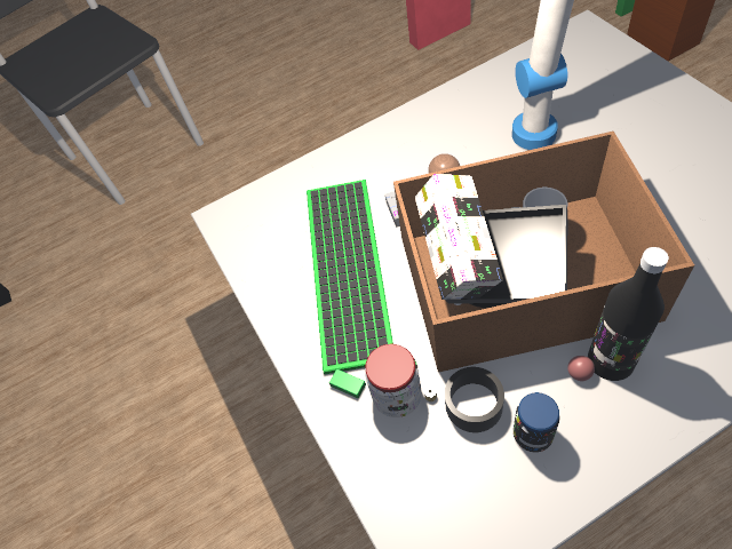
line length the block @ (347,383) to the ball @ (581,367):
38.7 centimetres
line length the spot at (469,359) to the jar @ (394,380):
16.8 centimetres
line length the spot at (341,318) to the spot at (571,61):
85.5 centimetres
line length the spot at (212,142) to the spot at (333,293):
149.0 centimetres
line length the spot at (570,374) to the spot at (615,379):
7.4 centimetres
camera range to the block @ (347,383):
105.8 centimetres
